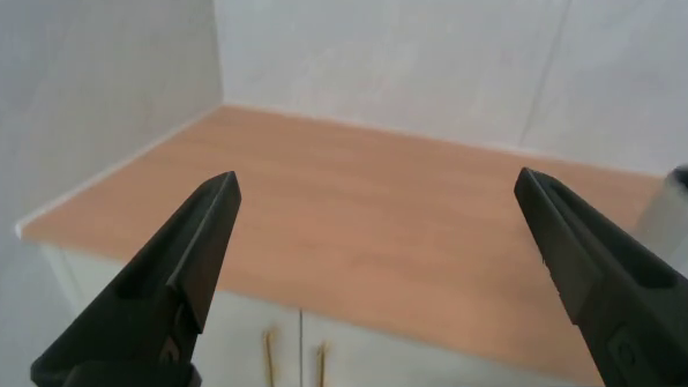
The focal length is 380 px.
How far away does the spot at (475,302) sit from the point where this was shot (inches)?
about 19.6 inches
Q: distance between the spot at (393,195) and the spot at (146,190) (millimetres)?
about 439 millimetres
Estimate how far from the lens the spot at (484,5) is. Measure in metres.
about 0.769 metres
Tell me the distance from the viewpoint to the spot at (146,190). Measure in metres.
about 0.657 metres
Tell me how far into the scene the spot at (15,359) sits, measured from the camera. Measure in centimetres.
about 60.4 centimetres
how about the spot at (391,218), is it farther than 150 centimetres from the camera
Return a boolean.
false
